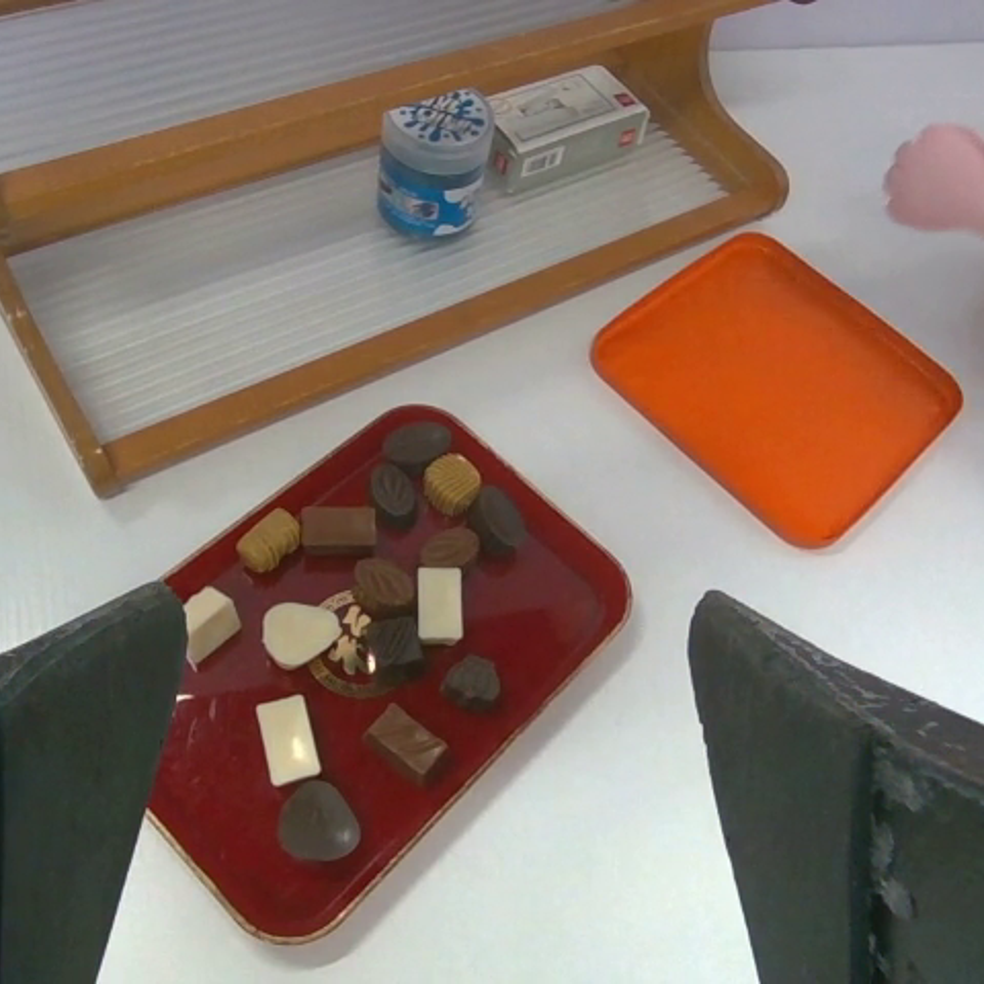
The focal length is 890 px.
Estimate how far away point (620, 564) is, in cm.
47.3
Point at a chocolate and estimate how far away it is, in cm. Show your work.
Position in the image: (396, 736)
Edge pixels: (375, 722), (437, 769)
Apparent span = √((437 - 375)² + (769 - 722)²) = 78 px
Real span ≈ 3.4 cm
Depth = focal length × real span / apparent span = 890 × 3.4 / 78 = 38.8 cm
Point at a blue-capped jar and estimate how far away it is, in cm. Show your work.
Position in the image: (437, 132)
Edge pixels: (380, 164), (484, 164)
Apparent span = 484 - 380 = 104 px
Real span ≈ 6.1 cm
Depth = focal length × real span / apparent span = 890 × 6.1 / 104 = 52.2 cm
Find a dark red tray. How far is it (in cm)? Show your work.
Position in the image: (546, 595)
Edge pixels: (170, 837), (515, 474)
Apparent span = √((515 - 170)² + (837 - 474)²) = 501 px
Real span ≈ 23.9 cm
Depth = focal length × real span / apparent span = 890 × 23.9 / 501 = 42.5 cm
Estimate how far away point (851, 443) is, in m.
0.537
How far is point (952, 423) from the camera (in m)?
0.558
